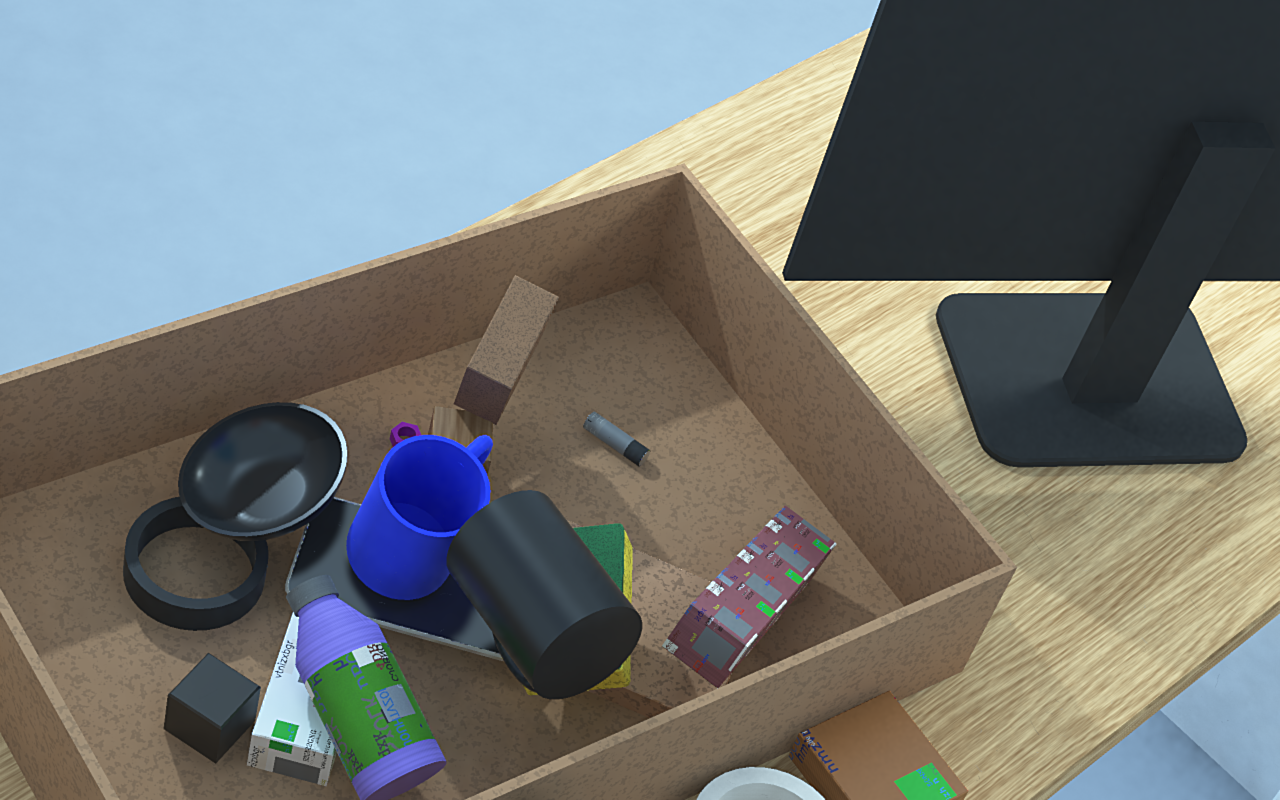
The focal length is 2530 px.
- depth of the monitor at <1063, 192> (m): 1.77
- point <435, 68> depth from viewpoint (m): 3.03
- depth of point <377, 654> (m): 1.54
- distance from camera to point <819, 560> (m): 1.71
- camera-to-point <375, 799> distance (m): 1.53
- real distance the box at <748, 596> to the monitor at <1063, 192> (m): 0.38
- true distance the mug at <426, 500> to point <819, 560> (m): 0.27
